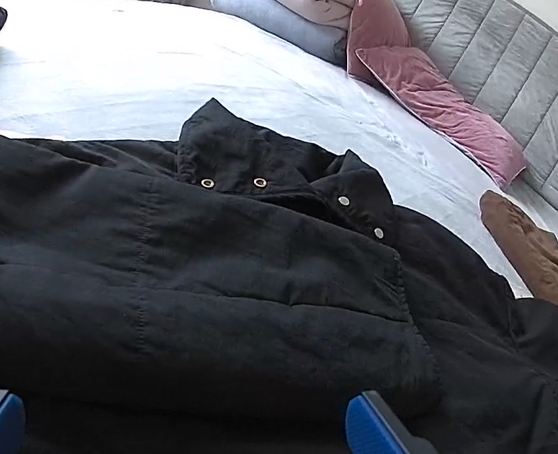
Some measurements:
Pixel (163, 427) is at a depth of 161 millimeters.
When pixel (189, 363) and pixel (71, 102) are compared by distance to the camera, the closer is pixel (189, 363).
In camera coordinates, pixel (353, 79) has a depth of 1375 millimeters.
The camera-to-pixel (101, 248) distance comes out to 231 millimeters.
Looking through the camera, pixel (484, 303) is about 436 millimeters away.
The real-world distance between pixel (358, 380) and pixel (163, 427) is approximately 113 millimeters.
